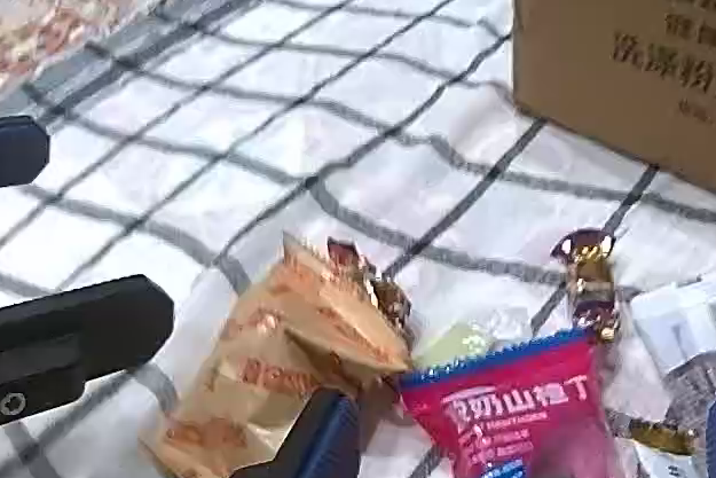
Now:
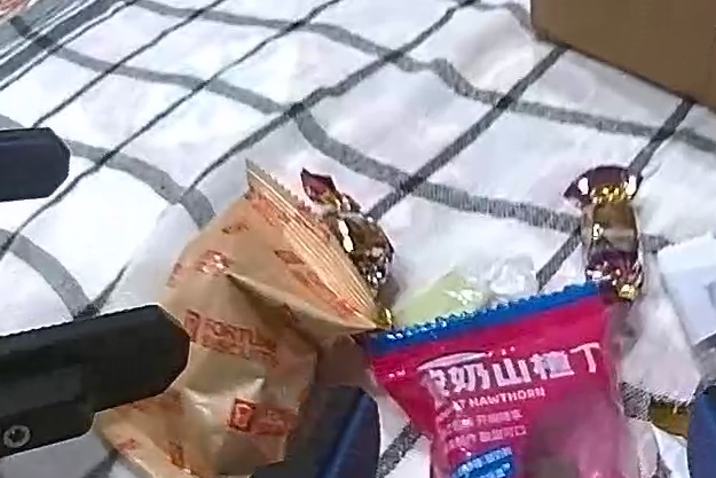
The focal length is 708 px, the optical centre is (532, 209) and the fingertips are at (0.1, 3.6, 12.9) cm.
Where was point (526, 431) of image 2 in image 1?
[534, 446]
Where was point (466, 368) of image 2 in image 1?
[482, 399]
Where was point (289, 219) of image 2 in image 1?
[325, 281]
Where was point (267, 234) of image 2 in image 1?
[306, 294]
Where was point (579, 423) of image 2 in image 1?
[572, 442]
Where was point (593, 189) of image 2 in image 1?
[575, 250]
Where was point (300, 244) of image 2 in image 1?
[336, 302]
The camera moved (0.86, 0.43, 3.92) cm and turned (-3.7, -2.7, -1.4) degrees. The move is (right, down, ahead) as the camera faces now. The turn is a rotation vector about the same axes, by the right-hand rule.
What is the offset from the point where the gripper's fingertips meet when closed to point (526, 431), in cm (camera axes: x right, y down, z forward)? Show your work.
In image 1: (534, 446)
Lens distortion: small
Corrected for the turn = (534, 446) rotated by (3.7, 2.7, 1.4) degrees = (562, 397)
Disparity in x = 562 - 526 = 36 px
Pixels from centre = 562 - 532 = 30 px
Depth = (focal length × move right - pixels from centre × move ahead) / disparity = (708 × 0.86 - 30 × 3.92) / 36 = (608.88 - 117.6) / 36 = 491.28 / 36 = 13.6 cm
Right of the camera = (x - centre x) × depth / focal length = (526 - 532) × 13.6 / 708 = -0.1 cm
Down from the camera = (y - centre y) × depth / focal length = (431 - 209) × 13.6 / 708 = 4.3 cm
From the fingertips = (right, down, depth) - fingertips = (-0.1, 4.3, 13.6) - (0.1, 3.6, 12.9) = (-0.2, 0.7, 0.7) cm
Is that point where the fingertips would close? yes
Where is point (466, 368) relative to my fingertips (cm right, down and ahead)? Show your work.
In image 1: (482, 399)
Lens distortion: small
Corrected for the turn = (482, 399) rotated by (3.7, 2.7, 1.4) degrees = (512, 350)
Disparity in x = 512 - 466 = 46 px
Pixels from centre = 512 - 532 = -20 px
Depth = (focal length × move right - pixels from centre × move ahead) / disparity = (708 × 0.86 - (-20) × 3.92) / 46 = (608.88 - (-78.4)) / 46 = 687.28 / 46 = 14.9 cm
Right of the camera = (x - centre x) × depth / focal length = (466 - 532) × 14.9 / 708 = -1.4 cm
Down from the camera = (y - centre y) × depth / focal length = (368 - 209) × 14.9 / 708 = 3.3 cm
From the fingertips = (right, down, depth) - fingertips = (-1.4, 3.3, 14.9) - (0.1, 3.6, 12.9) = (-1.5, -0.3, 2.0) cm
Is that point where the fingertips would close? no
